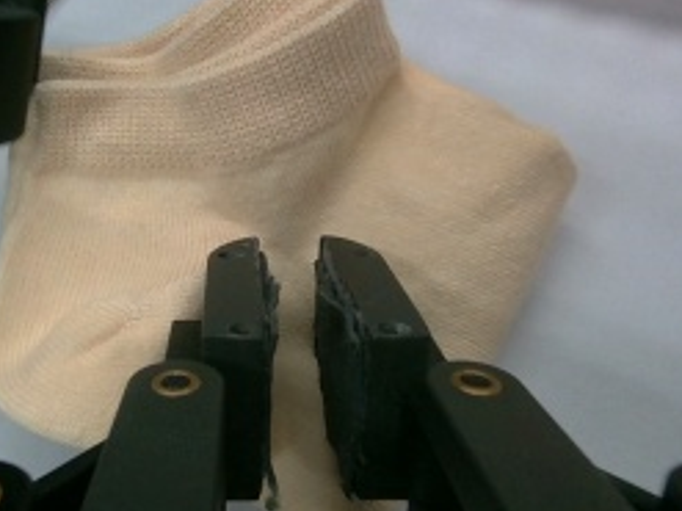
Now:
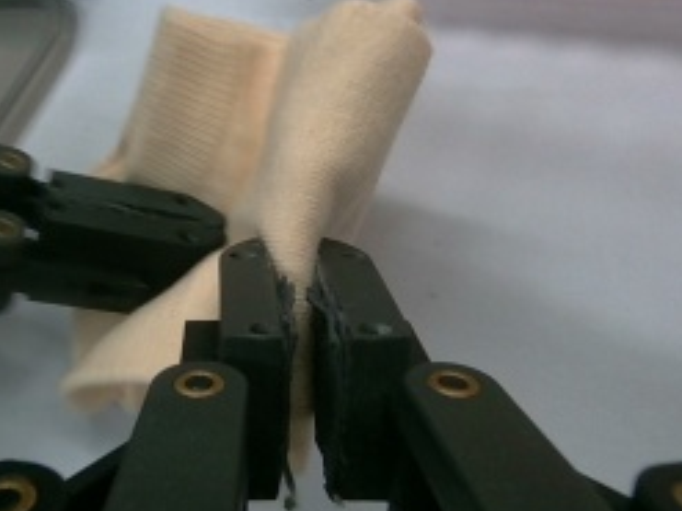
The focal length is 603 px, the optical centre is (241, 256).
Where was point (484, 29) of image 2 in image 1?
[572, 5]
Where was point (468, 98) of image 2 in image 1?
[550, 82]
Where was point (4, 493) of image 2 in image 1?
on the gripper
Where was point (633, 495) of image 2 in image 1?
on the gripper
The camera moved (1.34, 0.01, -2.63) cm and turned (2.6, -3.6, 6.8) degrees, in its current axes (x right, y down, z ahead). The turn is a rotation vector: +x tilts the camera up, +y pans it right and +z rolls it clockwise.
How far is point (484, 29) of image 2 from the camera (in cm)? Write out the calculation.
In image 1: (572, 5)
Lens distortion: small
Corrected for the turn = (572, 5) rotated by (-2.6, 3.6, -6.8) degrees = (584, -12)
Parallax in x = 584 - 484 = 100 px
Pixels from centre = 584 - 241 = 343 px
Depth = (focal length * move right - pixels from centre * move ahead) / parallax = (603 * 1.34 - 343 * (-2.63)) / 100 = (808.02 - (-902.09)) / 100 = 1710.11 / 100 = 17.1 cm
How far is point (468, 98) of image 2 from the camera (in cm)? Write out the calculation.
In image 1: (550, 82)
Lens distortion: small
Corrected for the turn = (550, 82) rotated by (-2.6, 3.6, -6.8) degrees = (573, 68)
Parallax in x = 573 - 468 = 105 px
Pixels from centre = 573 - 241 = 332 px
Depth = (focal length * move right - pixels from centre * move ahead) / parallax = (603 * 1.34 - 332 * (-2.63)) / 105 = (808.02 - (-873.16)) / 105 = 1681.18 / 105 = 16.0 cm
